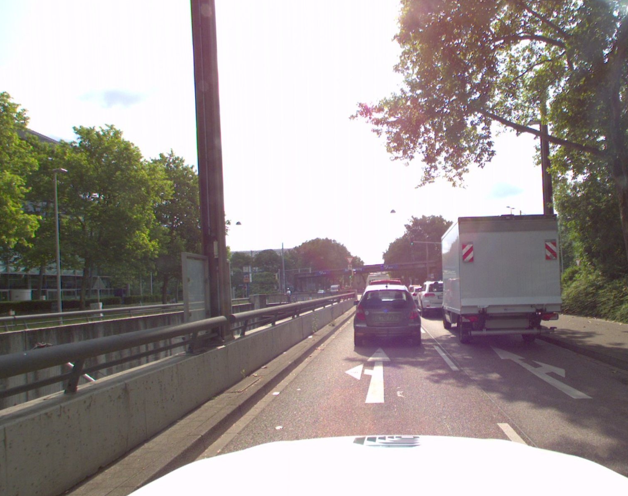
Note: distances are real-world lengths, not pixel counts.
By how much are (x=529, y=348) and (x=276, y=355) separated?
5.78 meters

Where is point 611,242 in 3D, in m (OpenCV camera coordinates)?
(11.53, -0.25, 14.05)

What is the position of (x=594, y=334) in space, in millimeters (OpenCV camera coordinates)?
(7158, 2133, 9142)

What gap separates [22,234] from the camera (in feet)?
74.7

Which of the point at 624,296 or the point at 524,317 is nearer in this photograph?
the point at 524,317

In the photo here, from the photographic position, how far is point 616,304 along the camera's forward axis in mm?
11622

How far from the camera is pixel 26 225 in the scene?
892 inches

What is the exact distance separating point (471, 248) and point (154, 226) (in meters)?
35.2

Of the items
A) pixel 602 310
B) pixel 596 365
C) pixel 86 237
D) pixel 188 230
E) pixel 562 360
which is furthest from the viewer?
pixel 188 230

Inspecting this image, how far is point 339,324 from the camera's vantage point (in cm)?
1517

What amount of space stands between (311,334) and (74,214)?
27514 mm

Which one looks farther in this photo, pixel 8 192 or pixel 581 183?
pixel 8 192

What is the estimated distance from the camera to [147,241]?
119ft

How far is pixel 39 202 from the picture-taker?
3688 centimetres

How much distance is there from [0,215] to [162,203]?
23195 millimetres

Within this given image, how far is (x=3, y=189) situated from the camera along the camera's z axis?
873 inches

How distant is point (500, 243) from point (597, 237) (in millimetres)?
8613

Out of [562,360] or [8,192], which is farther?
[8,192]

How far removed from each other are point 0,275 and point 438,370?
69.7 meters

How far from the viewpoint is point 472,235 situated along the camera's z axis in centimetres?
938

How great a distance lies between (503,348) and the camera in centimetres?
882

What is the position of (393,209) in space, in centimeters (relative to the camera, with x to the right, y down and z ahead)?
(781, -353, 3824)

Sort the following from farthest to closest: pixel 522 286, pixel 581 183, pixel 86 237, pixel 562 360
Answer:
pixel 86 237 → pixel 581 183 → pixel 522 286 → pixel 562 360
